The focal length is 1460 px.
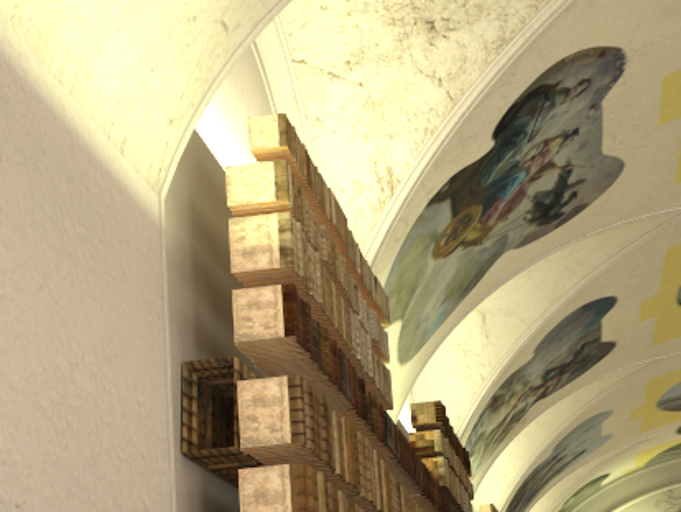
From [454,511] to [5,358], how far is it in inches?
446

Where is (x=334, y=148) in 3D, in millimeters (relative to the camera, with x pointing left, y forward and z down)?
(38, 11727, -846)

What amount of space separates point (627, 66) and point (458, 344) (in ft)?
22.2

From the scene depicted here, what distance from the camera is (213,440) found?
8.19m

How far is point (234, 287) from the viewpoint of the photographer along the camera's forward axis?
9.31 meters

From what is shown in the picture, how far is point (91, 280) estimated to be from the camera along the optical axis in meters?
6.21

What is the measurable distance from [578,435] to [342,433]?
773 inches

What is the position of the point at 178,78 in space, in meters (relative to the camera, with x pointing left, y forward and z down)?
(0.79, 7.35, -0.87)

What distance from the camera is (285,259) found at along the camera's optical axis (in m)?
7.77

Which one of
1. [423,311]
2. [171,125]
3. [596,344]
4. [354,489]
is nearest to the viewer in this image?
[171,125]

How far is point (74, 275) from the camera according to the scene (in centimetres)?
601

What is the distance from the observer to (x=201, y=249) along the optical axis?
8572mm

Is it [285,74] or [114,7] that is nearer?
[114,7]

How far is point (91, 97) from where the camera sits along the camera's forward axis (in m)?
6.47

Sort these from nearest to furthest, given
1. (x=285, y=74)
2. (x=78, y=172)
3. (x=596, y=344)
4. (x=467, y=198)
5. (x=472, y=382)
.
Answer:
(x=78, y=172) < (x=285, y=74) < (x=467, y=198) < (x=472, y=382) < (x=596, y=344)

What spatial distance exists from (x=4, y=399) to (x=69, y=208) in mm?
1171

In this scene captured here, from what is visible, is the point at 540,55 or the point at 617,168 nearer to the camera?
the point at 540,55

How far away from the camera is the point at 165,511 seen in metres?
6.85

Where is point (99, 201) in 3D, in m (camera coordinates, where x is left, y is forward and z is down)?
(1.04, 6.46, -0.23)

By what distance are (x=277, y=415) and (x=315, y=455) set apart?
46cm

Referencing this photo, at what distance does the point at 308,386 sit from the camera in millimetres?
7776

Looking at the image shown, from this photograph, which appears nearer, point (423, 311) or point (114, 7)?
point (114, 7)

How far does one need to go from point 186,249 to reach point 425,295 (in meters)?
5.97
